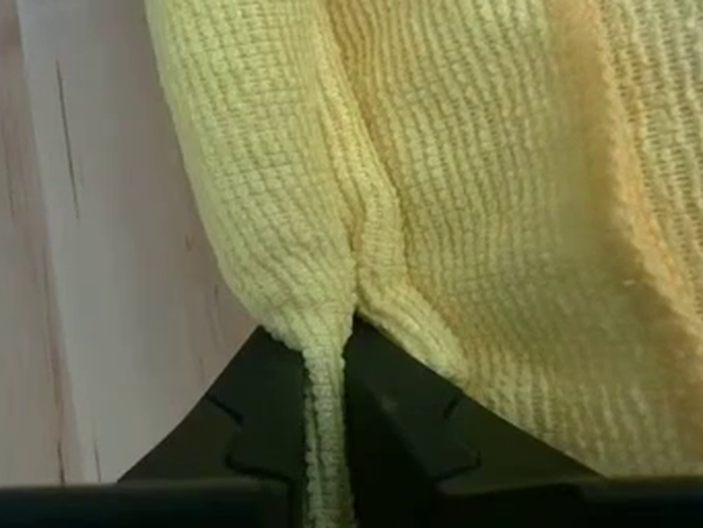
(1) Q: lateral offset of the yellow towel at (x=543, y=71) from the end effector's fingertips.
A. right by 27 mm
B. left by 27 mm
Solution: A.
